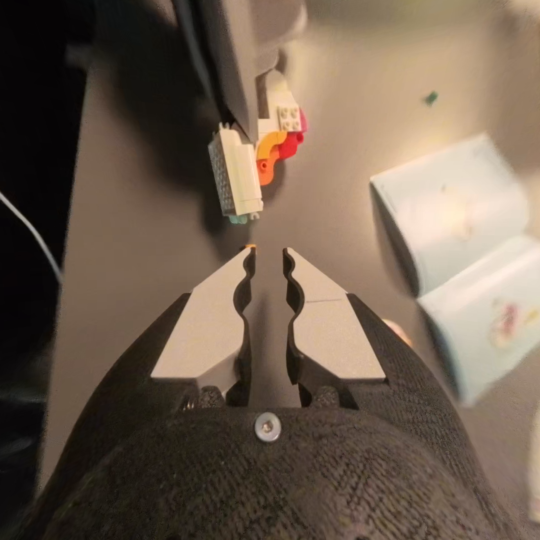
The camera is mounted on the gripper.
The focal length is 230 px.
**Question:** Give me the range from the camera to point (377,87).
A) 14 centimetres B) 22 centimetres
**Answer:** B) 22 centimetres

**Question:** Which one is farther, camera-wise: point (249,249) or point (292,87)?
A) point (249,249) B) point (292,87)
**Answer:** B) point (292,87)

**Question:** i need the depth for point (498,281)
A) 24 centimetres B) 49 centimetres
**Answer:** A) 24 centimetres

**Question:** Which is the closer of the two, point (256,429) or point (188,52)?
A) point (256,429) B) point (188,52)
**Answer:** A) point (256,429)

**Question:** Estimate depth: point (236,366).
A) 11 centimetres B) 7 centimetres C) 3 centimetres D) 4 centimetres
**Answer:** B) 7 centimetres

